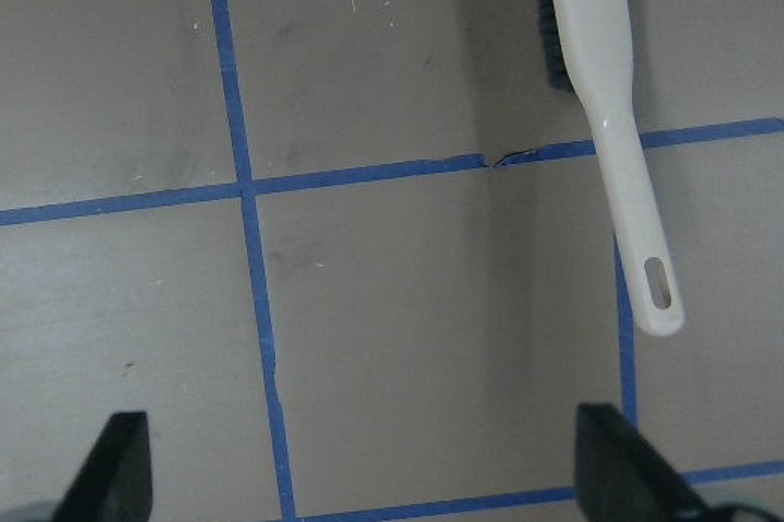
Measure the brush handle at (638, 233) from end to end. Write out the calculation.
True size ≈ 12.2 cm
Opposite edges: (609, 114), (664, 334)
Size in the image = √((664 - 609)² + (334 - 114)²) = 227 px
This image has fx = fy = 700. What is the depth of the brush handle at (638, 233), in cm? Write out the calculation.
Distance from the camera = focal length · true size / size in the image = 700 · 12.2 / 227 = 37.6 cm
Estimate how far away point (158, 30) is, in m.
0.43
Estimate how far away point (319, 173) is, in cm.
44.8
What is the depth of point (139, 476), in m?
0.14
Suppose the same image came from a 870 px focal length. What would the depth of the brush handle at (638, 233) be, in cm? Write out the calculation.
Distance from the camera = focal length · true size / size in the image = 870 · 12.2 / 227 = 46.8 cm
